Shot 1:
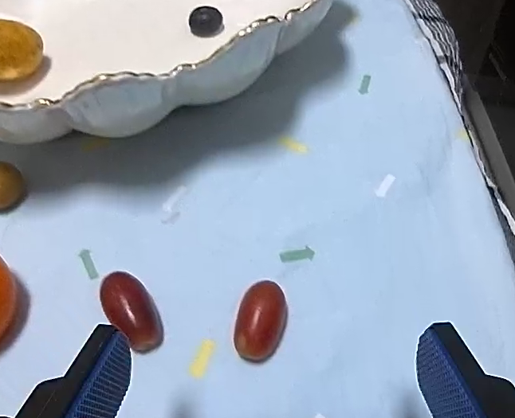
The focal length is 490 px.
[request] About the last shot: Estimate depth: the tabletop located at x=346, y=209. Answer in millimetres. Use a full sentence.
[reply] Relative to the camera, the tabletop located at x=346, y=209 sits at a depth of 216 millimetres.
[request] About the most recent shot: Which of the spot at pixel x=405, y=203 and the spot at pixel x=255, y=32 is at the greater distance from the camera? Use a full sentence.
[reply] Of the two, the spot at pixel x=405, y=203 and the spot at pixel x=255, y=32, the farther is the spot at pixel x=405, y=203.
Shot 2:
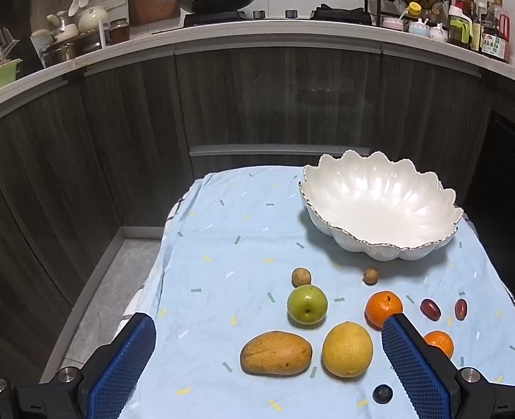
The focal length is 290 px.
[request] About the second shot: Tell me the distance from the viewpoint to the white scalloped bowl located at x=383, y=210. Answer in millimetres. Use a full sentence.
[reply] The white scalloped bowl located at x=383, y=210 appears at a camera distance of 494 millimetres.
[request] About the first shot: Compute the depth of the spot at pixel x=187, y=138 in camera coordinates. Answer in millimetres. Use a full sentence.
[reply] Seen from the camera, the spot at pixel x=187, y=138 lies at a depth of 245 millimetres.
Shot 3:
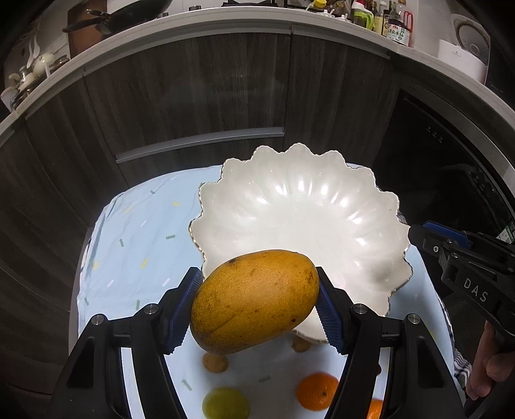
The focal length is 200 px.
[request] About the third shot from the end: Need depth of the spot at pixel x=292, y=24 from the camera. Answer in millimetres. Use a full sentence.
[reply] The spot at pixel x=292, y=24 lies at roughly 214 millimetres from the camera.
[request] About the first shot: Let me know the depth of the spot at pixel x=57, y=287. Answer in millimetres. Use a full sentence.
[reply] The depth at the spot at pixel x=57, y=287 is 198 millimetres.
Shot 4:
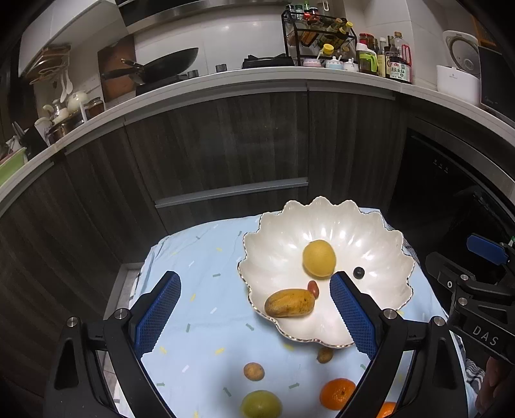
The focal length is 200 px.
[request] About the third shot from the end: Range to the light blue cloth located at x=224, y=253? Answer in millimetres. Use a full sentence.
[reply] The image puts the light blue cloth located at x=224, y=253 at a depth of 427 millimetres.
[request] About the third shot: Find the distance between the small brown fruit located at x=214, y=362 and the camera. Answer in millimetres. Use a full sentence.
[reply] Looking through the camera, the small brown fruit located at x=214, y=362 is about 165 millimetres away.
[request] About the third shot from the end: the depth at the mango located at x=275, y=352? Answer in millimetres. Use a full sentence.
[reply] The mango located at x=275, y=352 lies at roughly 262 millimetres from the camera.
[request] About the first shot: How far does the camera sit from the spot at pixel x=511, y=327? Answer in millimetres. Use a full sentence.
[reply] Seen from the camera, the spot at pixel x=511, y=327 lies at a depth of 176 millimetres.
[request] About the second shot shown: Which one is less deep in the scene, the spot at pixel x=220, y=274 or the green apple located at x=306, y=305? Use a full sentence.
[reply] Of the spot at pixel x=220, y=274 and the green apple located at x=306, y=305, the one in front from the camera's view is the green apple located at x=306, y=305.
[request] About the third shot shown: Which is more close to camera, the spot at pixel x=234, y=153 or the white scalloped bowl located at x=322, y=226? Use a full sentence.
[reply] Of the spot at pixel x=234, y=153 and the white scalloped bowl located at x=322, y=226, the camera is closer to the white scalloped bowl located at x=322, y=226.
